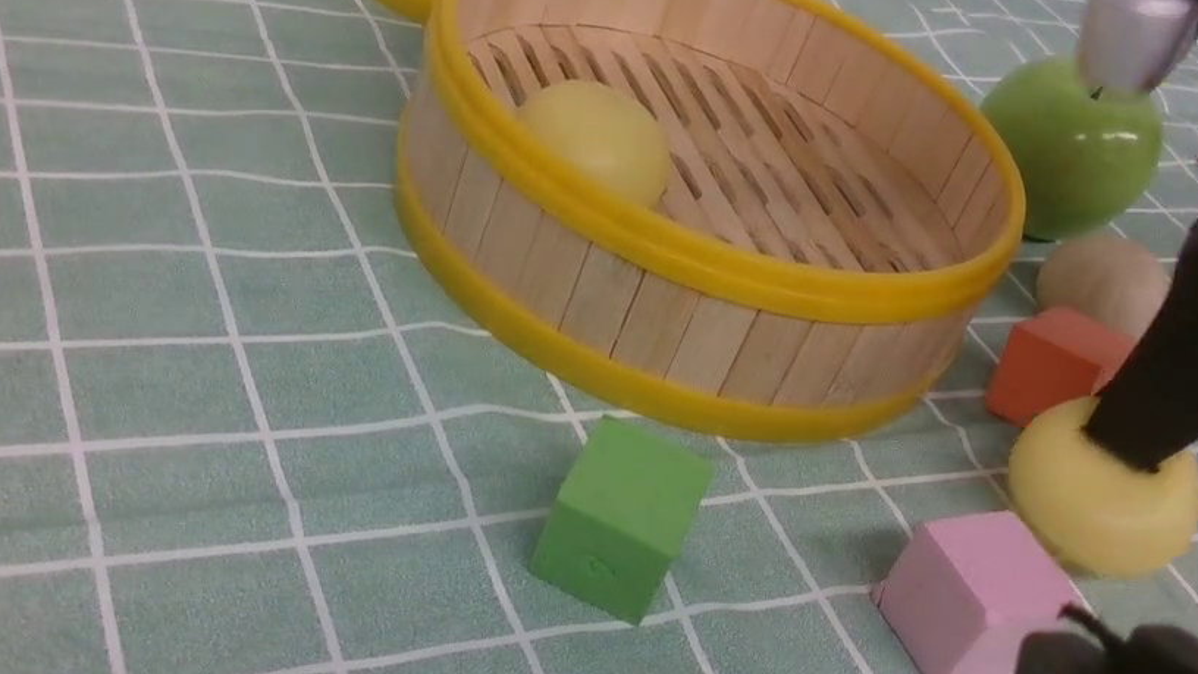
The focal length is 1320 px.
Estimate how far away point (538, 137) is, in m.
0.41
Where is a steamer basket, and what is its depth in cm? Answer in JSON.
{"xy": [752, 312], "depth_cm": 38.9}
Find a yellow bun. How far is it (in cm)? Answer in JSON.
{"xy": [1110, 514], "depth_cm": 39.7}
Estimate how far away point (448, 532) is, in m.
0.35
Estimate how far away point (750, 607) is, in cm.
37.0
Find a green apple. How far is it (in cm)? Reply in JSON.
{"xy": [1085, 140], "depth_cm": 53.9}
